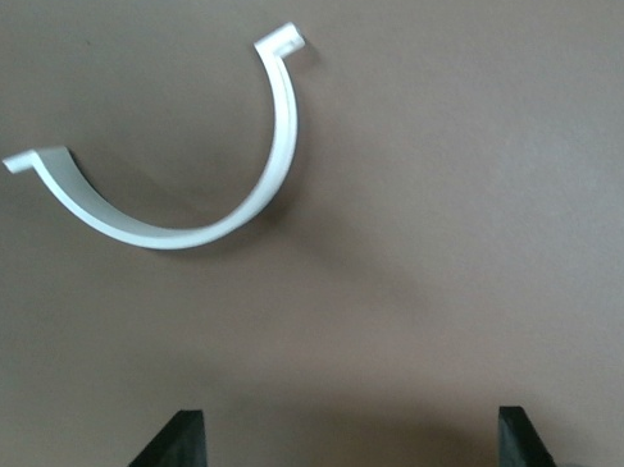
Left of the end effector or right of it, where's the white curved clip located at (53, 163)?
From the hand's current position, the white curved clip located at (53, 163) is to the left.
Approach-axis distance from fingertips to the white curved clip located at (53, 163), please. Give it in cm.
Looking down the gripper's axis, the fingertips are behind the white curved clip located at (53, 163) by 14.3 cm.
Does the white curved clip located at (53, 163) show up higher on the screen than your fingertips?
Yes.
